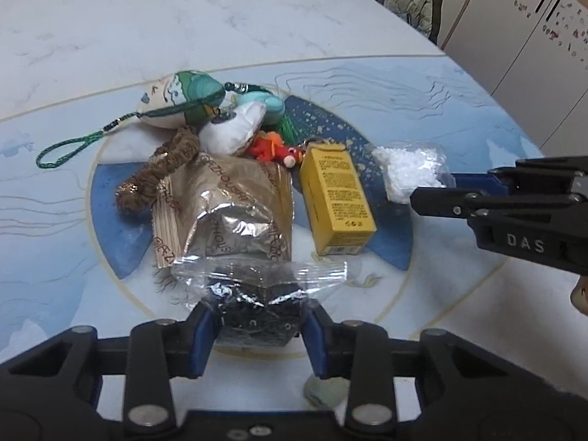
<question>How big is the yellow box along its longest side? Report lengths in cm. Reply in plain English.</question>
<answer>The longest visible dimension of the yellow box is 7.8 centimetres.</answer>
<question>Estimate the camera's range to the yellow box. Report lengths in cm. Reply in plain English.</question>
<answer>The estimated depth of the yellow box from the camera is 22.5 centimetres.</answer>
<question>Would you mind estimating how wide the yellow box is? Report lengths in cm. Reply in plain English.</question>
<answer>The width across the yellow box works out to 3.9 centimetres.</answer>
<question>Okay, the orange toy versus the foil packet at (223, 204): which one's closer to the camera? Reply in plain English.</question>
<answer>Of the two, the orange toy and the foil packet at (223, 204), the one nearest the camera is the foil packet.</answer>
